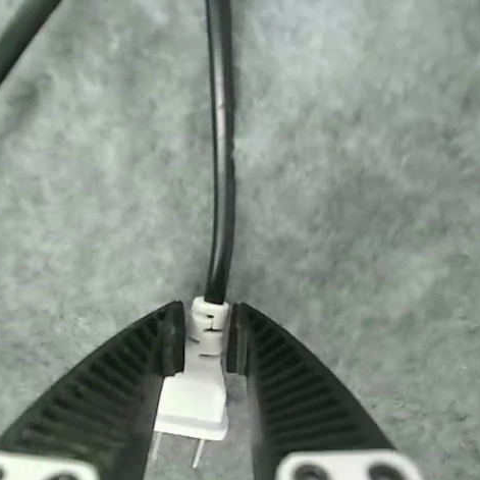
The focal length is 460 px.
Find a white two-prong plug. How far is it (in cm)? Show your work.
Pixel: (192, 412)
Endpoints: (189, 436), (216, 304)
Span in the image = √((216 − 189)² + (436 − 304)²) = 135 px
Physical span ≈ 4.0 cm
Depth = focal length × physical span / span in the image = 460 × 4.0 / 135 = 13.6 cm
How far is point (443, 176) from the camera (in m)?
0.132
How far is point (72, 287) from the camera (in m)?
0.134
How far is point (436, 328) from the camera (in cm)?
14.6
